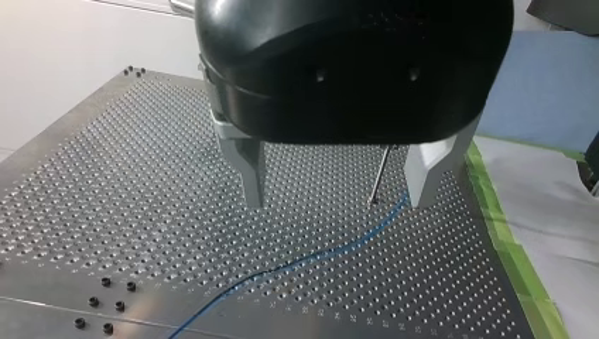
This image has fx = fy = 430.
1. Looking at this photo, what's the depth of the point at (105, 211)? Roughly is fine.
0.6 metres
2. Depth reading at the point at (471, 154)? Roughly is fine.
1.0 metres
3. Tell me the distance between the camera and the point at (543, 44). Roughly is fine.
1.3 metres
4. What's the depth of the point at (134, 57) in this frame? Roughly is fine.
1.5 metres
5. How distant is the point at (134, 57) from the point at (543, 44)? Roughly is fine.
1.4 metres
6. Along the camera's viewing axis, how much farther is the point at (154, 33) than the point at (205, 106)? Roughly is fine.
0.5 metres
